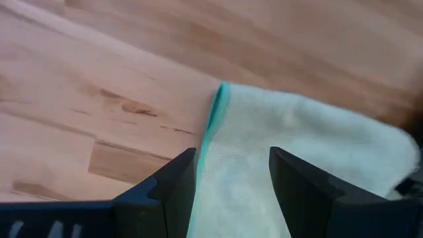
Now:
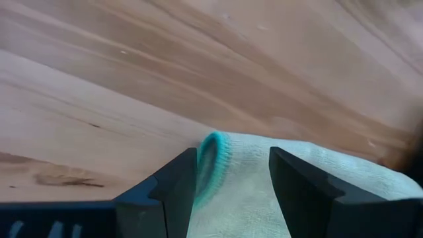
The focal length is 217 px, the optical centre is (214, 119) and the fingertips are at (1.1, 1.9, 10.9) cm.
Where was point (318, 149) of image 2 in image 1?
[304, 103]
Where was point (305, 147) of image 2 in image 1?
[293, 100]
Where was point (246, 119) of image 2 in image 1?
[249, 75]
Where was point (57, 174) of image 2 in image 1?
[132, 106]
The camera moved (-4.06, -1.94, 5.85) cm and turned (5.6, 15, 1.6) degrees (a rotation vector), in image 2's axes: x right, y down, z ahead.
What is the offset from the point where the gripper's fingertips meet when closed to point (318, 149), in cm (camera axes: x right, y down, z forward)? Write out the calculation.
In image 1: (304, 103)
Lens distortion: small
Corrected for the turn = (304, 103) rotated by (-5.6, -15, -1.6) degrees = (242, 123)
Parallax in x = 242 - 318 = -76 px
Pixels from centre = 242 - 214 = 28 px
Depth = (focal length · move right - pixels from centre · move ahead) / parallax = (217 · (-4.06) - 28 · 5.85) / (-76) = (-881.02 - 163.8) / (-76) = -1044.82 / (-76) = 13.7 cm
Right of the camera = (x - centre x) · depth / focal length = (318 - 214) · 13.7 / 217 = 6.6 cm
Down from the camera = (y - centre y) · depth / focal length = (149 - 119) · 13.7 / 217 = 1.9 cm
Offset = (right, down, depth) - fingertips = (6.6, 1.9, 13.7) - (1.1, 1.9, 10.9) = (5.5, 0.0, 2.8) cm
Between the fingers? no
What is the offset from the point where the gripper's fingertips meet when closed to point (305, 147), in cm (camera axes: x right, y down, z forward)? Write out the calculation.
In image 1: (293, 100)
Lens distortion: small
Corrected for the turn = (293, 100) rotated by (-5.6, -15, -1.6) degrees = (233, 121)
Parallax in x = 233 - 305 = -72 px
Pixels from centre = 233 - 214 = 19 px
Depth = (focal length · move right - pixels from centre · move ahead) / parallax = (217 · (-4.06) - 19 · 5.85) / (-72) = (-881.02 - 111.15) / (-72) = -992.17 / (-72) = 13.8 cm
Right of the camera = (x - centre x) · depth / focal length = (305 - 214) · 13.8 / 217 = 5.8 cm
Down from the camera = (y - centre y) · depth / focal length = (147 - 119) · 13.8 / 217 = 1.8 cm
Offset = (right, down, depth) - fingertips = (5.8, 1.8, 13.8) - (1.1, 1.9, 10.9) = (4.7, -0.1, 2.9) cm
Between the fingers? no
